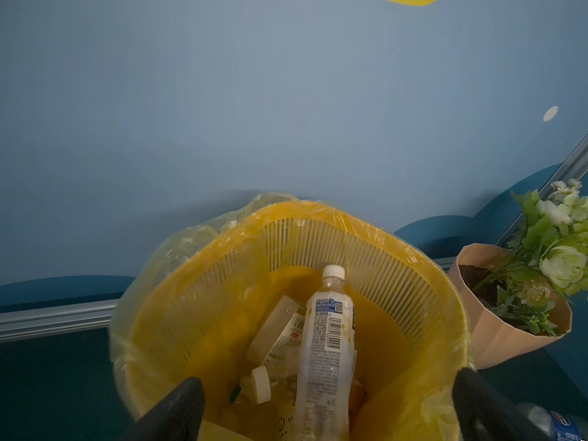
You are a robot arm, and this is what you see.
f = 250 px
1. How far off is the bottle at pixel (326, 344) from whoever took this picture? Answer "can't see it" if you can't see it.
~24.6cm
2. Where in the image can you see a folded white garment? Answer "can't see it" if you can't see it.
can't see it
